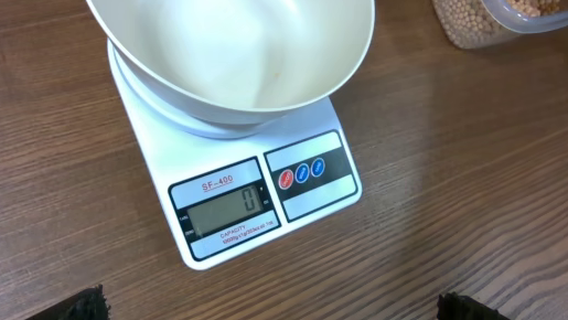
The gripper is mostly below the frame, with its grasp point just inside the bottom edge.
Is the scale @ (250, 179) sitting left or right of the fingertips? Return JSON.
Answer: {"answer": "left"}
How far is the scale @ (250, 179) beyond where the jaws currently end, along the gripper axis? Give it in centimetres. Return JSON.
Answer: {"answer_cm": 16.5}
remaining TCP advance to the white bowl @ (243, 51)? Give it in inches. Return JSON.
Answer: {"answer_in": 8.1}
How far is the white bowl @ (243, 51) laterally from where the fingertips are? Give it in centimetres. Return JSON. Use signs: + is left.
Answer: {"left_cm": 2.8}
